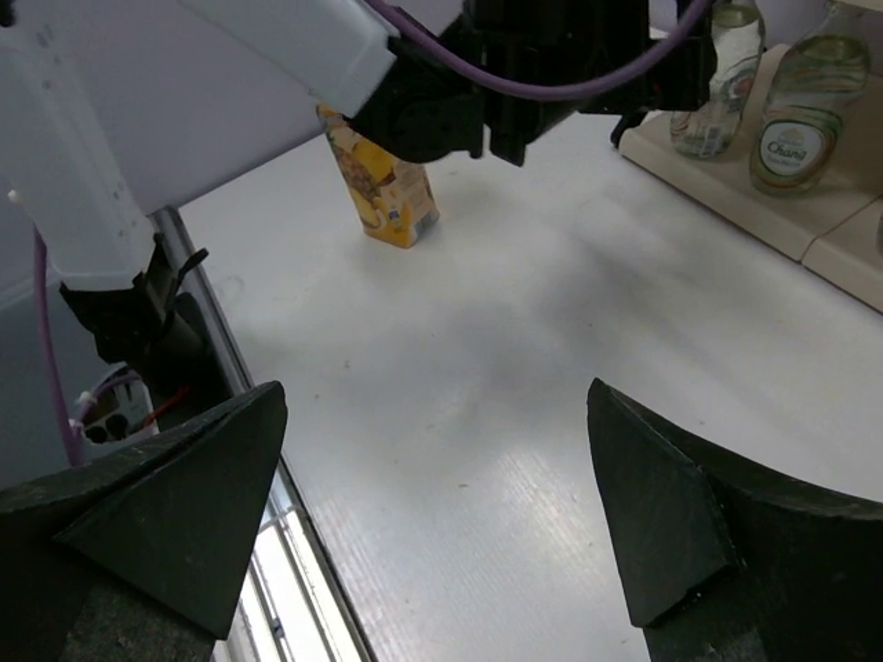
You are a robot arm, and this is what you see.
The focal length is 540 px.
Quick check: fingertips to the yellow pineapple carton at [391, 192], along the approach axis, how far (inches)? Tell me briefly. About 14.2 in, forward only.
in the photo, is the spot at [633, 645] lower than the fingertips Yes.
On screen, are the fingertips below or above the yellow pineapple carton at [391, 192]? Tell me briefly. In the image, the fingertips are below the yellow pineapple carton at [391, 192].
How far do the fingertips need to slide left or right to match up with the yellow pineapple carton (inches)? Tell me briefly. I'd say 2.3 in to the left.
